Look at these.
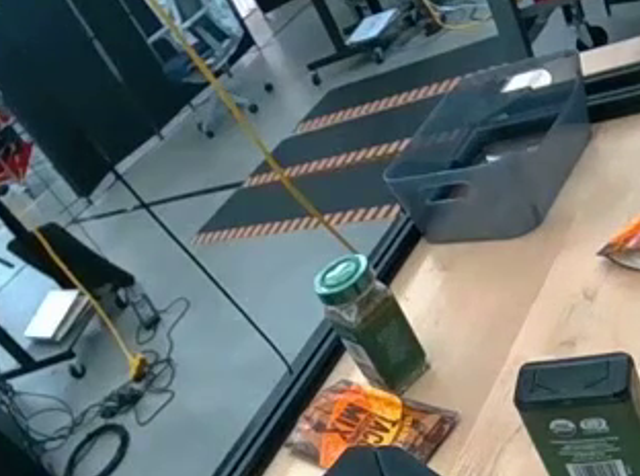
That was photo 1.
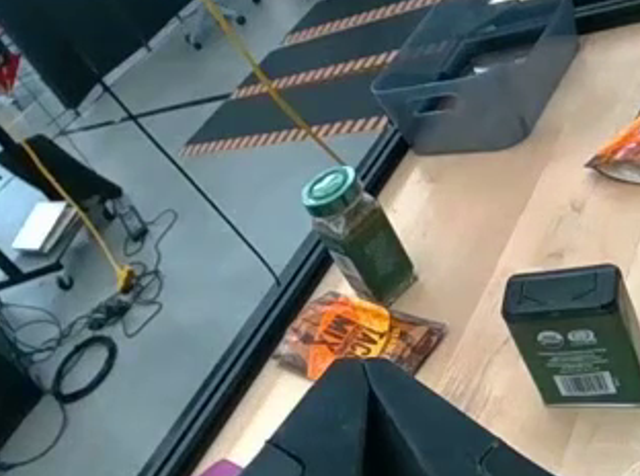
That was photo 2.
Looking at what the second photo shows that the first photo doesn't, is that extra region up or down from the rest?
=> Down.
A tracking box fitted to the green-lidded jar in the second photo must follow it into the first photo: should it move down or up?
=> Down.
